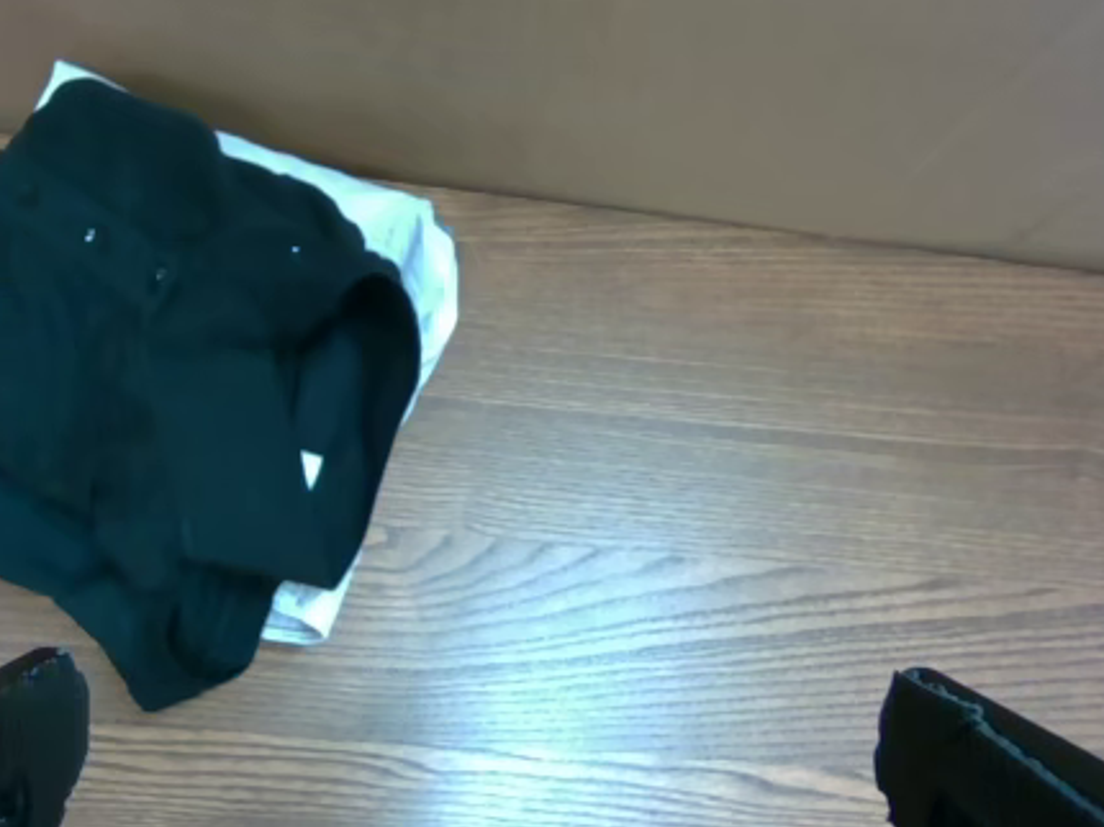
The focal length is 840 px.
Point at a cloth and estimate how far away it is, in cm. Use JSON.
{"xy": [157, 335], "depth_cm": 37.9}
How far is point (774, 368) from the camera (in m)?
0.588
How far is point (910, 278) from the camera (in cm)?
63.3
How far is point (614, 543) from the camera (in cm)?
52.7
